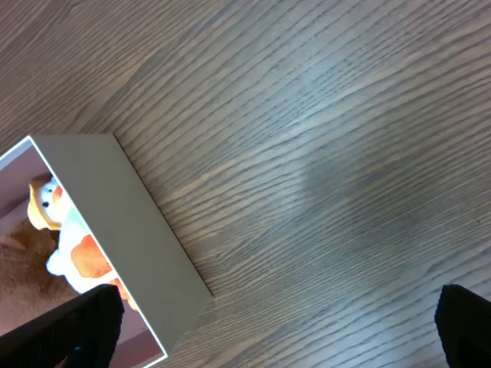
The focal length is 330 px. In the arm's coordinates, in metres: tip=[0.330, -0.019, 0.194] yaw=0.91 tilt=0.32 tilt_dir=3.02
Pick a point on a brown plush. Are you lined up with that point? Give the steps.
Brown plush: at (9, 290)
Going straight down, the gripper lands at: (315, 187)
Gap right in the image ~ -0.260 m
Gap up in the image ~ -0.089 m
Image right, in the arm's axes = (cos(yaw), sin(yaw)) = (cos(0.91), sin(0.91)) = (0.614, 0.790)
Image up, in the arm's axes = (-sin(yaw), cos(yaw)) = (-0.790, 0.614)
Move = gap right * image right + gap up * image up = -0.260 * (0.614, 0.790) + (-0.089) * (-0.790, 0.614) = (-0.089, -0.260) m
Target = tip + move = (0.330, -0.019) + (-0.089, -0.260) = (0.241, -0.279) m
Distance to move = sqrt((-0.089)**2 + (-0.260)**2) = 0.275 m
Lined up (within 0.02 m)? 0.275 >= 0.02, so no
